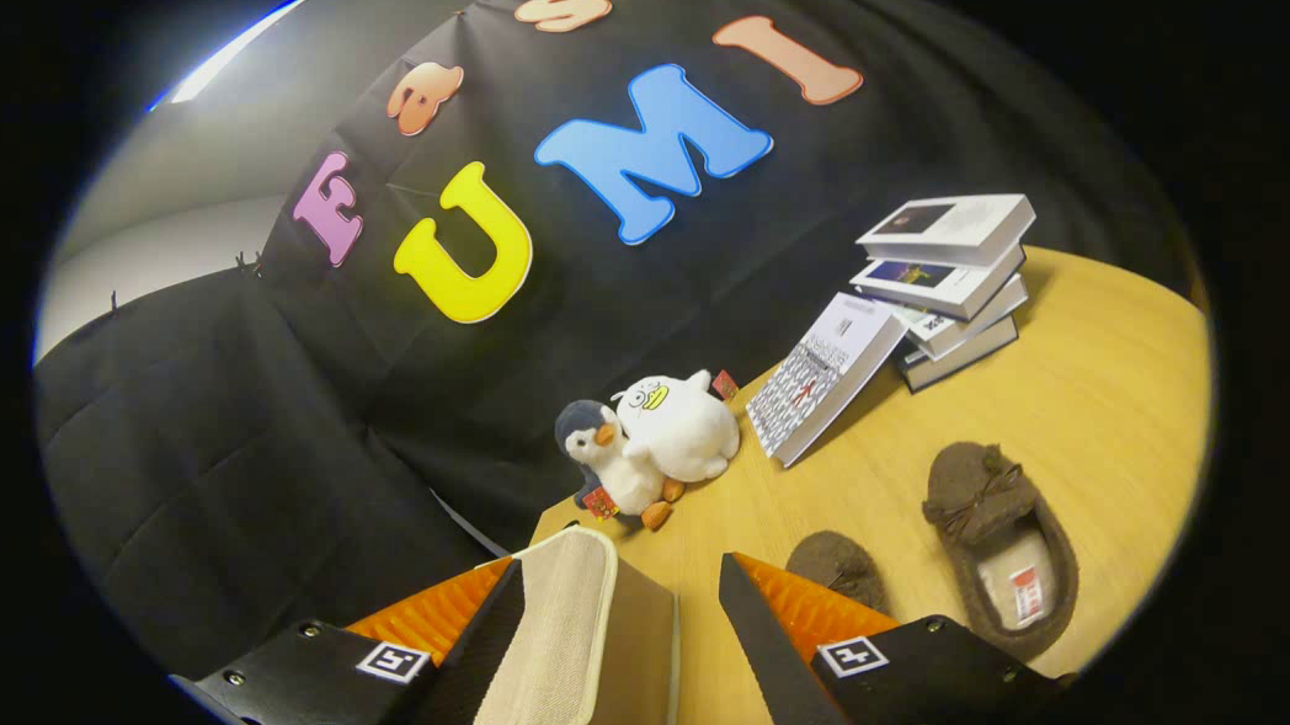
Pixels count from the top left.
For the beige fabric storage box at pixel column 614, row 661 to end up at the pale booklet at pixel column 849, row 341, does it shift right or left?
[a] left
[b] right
b
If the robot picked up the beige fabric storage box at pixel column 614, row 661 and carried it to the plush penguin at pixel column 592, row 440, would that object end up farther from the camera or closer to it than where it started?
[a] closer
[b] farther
b
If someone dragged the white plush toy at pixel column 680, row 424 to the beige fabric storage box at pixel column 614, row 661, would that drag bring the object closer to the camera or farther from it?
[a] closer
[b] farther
a
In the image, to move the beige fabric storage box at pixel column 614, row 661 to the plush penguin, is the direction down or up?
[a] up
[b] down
a
